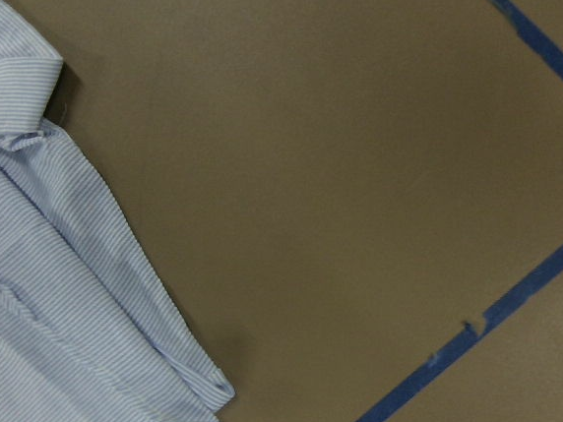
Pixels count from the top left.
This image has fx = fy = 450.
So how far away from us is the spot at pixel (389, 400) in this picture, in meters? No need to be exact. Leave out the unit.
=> 0.25
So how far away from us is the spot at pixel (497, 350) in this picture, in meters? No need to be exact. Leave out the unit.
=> 0.24
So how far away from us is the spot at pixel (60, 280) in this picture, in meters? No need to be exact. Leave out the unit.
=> 0.26
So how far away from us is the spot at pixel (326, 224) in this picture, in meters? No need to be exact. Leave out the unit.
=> 0.25
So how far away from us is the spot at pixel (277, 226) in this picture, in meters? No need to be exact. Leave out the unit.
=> 0.26
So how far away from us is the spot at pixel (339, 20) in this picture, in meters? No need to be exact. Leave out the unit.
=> 0.25
